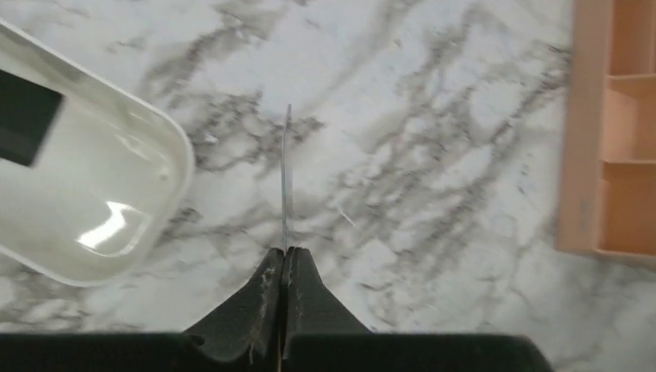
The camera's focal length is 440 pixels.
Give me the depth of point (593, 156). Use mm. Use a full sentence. The estimated depth of point (593, 156) from the camera is 404 millimeters.
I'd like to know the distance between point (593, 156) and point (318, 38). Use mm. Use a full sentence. Point (593, 156) and point (318, 38) sit about 270 millimeters from each other.
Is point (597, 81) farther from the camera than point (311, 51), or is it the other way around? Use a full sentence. In this photo, of point (597, 81) and point (311, 51), the more distant one is point (597, 81).
